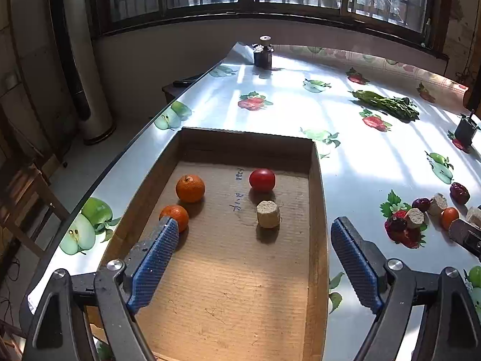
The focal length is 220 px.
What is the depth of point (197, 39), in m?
1.26
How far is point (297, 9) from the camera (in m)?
1.15
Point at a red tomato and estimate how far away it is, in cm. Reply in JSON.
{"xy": [262, 179], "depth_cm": 26.3}
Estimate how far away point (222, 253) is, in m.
0.21
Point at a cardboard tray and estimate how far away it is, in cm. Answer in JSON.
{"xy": [238, 305], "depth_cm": 17.1}
